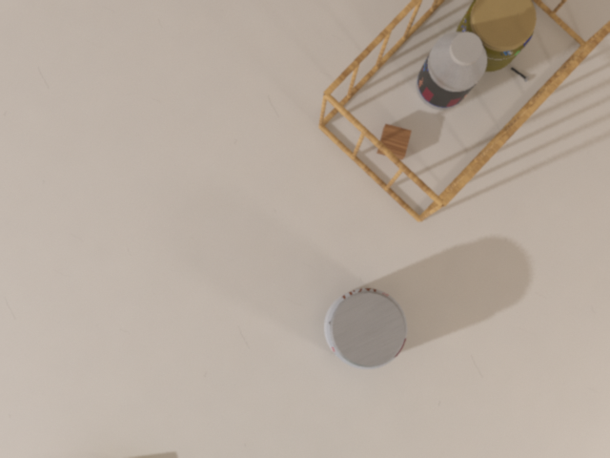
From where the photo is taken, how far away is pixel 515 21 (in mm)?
1072

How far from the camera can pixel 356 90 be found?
3.815 feet

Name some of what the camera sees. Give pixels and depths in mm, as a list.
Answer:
- bottle [451, 70]: 1031 mm

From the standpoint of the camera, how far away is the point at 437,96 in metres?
1.112

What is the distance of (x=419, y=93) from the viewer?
3.806ft

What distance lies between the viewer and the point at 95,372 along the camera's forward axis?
1.143 metres

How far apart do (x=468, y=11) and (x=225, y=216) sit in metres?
0.340

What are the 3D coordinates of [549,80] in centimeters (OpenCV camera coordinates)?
(27.2, -16.5, 116.6)

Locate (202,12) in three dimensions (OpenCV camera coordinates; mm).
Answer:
(-115, -242, 1174)

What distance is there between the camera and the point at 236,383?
3.754 ft

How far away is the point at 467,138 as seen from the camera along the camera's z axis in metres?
1.167

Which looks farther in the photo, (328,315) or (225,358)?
(225,358)

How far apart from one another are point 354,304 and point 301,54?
0.302m

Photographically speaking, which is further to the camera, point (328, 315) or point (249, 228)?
point (249, 228)

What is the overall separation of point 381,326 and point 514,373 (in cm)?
19.4

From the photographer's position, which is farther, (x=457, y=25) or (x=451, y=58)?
(x=457, y=25)

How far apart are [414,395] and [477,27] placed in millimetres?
399

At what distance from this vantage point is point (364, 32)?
117.5 cm
